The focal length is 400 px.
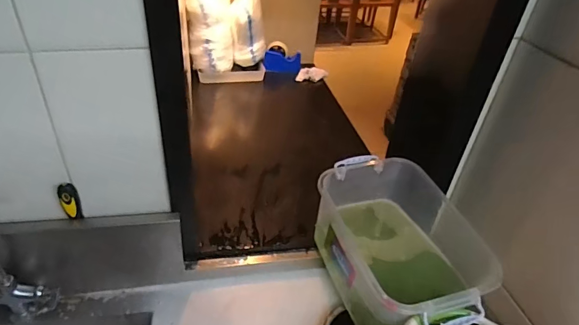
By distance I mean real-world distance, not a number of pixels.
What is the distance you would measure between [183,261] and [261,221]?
23.2 centimetres

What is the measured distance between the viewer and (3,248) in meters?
0.770

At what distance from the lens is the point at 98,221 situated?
30.71 inches

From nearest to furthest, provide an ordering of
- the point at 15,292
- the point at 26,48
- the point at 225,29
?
the point at 26,48 < the point at 15,292 < the point at 225,29

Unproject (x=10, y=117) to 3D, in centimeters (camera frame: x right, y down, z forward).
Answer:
(-47.4, -7.7, 63.3)

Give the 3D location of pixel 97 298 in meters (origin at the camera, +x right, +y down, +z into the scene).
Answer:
(-0.422, 0.299, 0.830)

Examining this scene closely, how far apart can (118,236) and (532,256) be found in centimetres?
79.0

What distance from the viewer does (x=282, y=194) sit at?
1.084m

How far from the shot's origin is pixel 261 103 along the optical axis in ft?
5.731

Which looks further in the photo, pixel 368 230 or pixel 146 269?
pixel 368 230

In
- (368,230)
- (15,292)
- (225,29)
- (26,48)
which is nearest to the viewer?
(26,48)

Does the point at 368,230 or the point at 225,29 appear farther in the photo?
the point at 225,29

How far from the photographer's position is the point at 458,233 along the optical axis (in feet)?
2.812

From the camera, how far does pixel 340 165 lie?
0.891 m

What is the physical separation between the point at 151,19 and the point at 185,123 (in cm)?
18.5

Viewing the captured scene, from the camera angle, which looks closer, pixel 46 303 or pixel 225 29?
pixel 46 303

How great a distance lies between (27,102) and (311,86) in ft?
3.968

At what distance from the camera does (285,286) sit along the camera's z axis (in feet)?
2.989

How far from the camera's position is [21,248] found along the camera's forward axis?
744 mm

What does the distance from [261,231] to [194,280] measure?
194mm

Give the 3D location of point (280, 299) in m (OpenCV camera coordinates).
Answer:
(-0.023, 0.302, 0.879)

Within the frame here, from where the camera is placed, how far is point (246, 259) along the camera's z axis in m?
0.918

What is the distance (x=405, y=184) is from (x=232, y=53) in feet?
3.247
